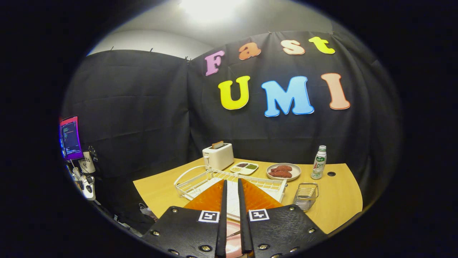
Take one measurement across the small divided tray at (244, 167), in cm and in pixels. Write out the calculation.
True size ≈ 16.2 cm
Edges: (231, 166), (256, 169)
Size in the image = √((256 - 231)² + (169 - 166)²) = 25 px
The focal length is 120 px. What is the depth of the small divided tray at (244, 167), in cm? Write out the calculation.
Distance = focal length · true size / size in the image = 120 · 16.2 / 25 = 77.8 cm
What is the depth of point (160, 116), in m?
1.02
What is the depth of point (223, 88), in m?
1.04
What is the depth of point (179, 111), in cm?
119.0
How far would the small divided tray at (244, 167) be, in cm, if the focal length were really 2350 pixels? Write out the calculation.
Distance = focal length · true size / size in the image = 2350 · 16.2 / 25 = 1522.8 cm
